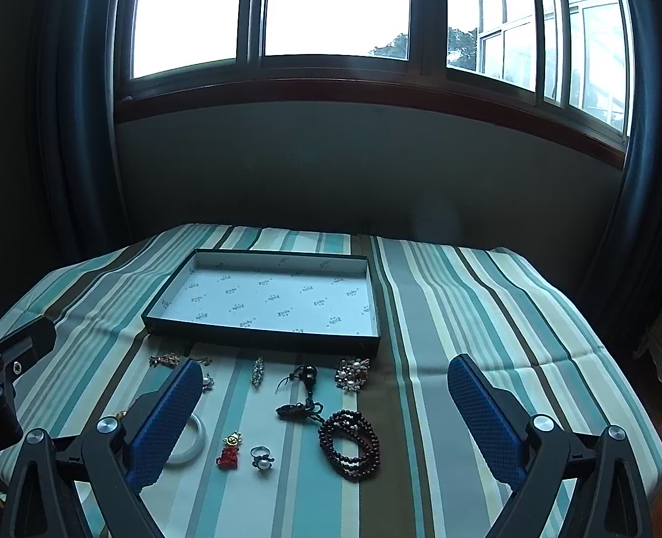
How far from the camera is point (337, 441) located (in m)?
0.274

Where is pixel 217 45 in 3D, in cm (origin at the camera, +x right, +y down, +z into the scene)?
(-39.0, -78.3, 79.3)

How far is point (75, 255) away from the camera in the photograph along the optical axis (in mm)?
746

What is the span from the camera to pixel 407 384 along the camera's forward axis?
34.1 centimetres

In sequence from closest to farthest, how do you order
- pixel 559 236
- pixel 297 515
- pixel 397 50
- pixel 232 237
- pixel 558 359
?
pixel 297 515
pixel 558 359
pixel 232 237
pixel 397 50
pixel 559 236

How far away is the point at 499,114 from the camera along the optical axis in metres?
0.763

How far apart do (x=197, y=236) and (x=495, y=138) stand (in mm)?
931

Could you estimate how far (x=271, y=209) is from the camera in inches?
38.13

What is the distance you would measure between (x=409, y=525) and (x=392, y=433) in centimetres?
10.6

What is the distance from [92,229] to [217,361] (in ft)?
2.611

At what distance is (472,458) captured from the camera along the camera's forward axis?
24.6 centimetres

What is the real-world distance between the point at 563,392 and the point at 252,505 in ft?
1.359

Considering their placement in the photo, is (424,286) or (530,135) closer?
(424,286)

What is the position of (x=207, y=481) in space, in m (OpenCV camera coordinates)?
(-0.116, 0.201, 0.218)

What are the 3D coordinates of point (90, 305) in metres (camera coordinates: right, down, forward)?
(-0.436, 0.064, 0.420)

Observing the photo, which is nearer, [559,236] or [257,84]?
[257,84]

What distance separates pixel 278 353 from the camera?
1.242 feet

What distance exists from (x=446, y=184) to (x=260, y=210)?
2.007 feet

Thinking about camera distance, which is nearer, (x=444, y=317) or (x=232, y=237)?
(x=444, y=317)

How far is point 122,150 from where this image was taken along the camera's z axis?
86.0 centimetres

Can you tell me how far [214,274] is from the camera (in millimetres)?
532

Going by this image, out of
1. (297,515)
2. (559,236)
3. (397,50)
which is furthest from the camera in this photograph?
(559,236)

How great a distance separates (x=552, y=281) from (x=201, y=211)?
55.95 inches
